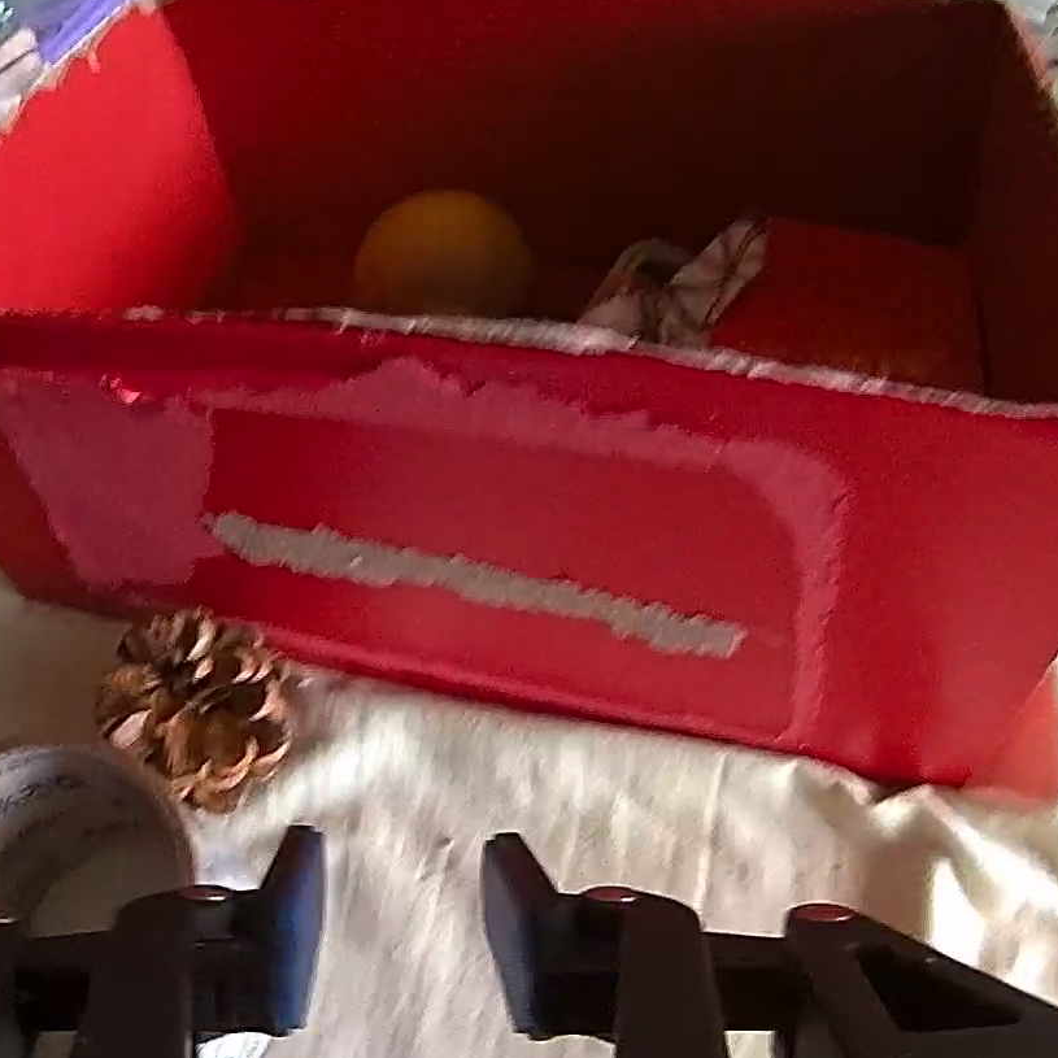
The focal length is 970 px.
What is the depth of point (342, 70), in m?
0.31
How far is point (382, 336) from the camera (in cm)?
15.2
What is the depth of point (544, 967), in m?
0.09
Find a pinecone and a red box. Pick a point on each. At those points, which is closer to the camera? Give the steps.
Pinecone: pixel (196, 696), depth ≈ 23.6 cm
Red box: pixel (103, 344), depth ≈ 17.7 cm
Compare the depths: 17.7 < 23.6
Answer: red box
